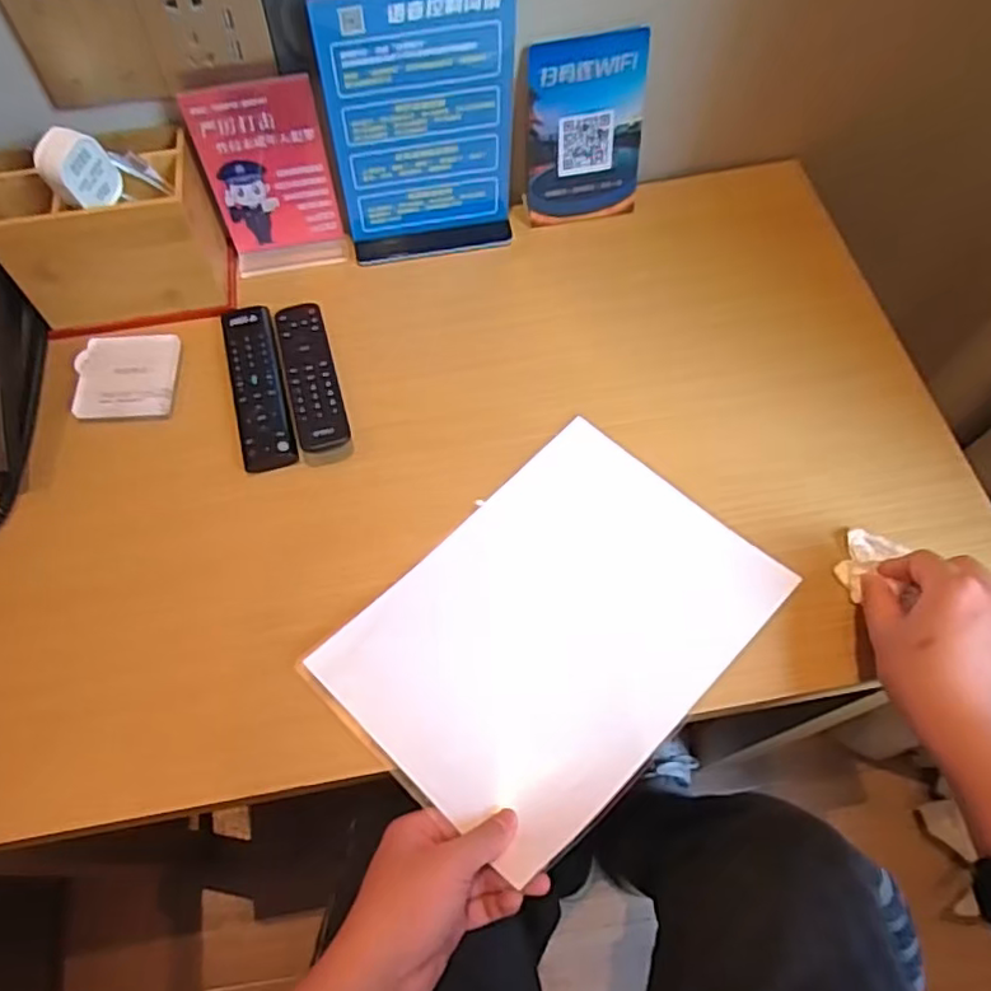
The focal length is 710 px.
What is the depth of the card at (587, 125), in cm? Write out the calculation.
Opposite edges: (590, 34), (588, 217)
Physical size ≈ 15.8 cm
Apparent size = √((590 - 588)² + (217 - 34)²) = 183 px
Depth = focal length · physical size / apparent size = 710 · 15.8 / 183 = 61.3 cm
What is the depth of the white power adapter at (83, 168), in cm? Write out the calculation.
Opposite edges: (46, 131), (113, 205)
Physical size ≈ 7.6 cm
Apparent size = √((113 - 46)² + (205 - 131)²) = 100 px
Depth = focal length · physical size / apparent size = 710 · 7.6 / 100 = 54.0 cm
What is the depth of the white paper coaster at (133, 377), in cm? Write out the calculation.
Opposite edges: (73, 368), (179, 368)
Physical size ≈ 9.2 cm
Apparent size = 179 - 73 = 106 px
Depth = focal length · physical size / apparent size = 710 · 9.2 / 106 = 61.6 cm
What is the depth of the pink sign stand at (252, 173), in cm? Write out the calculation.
Opposite edges: (241, 82), (283, 268)
Physical size ≈ 16.1 cm
Apparent size = √((283 - 241)² + (268 - 82)²) = 191 px
Depth = focal length · physical size / apparent size = 710 · 16.1 / 191 = 59.8 cm
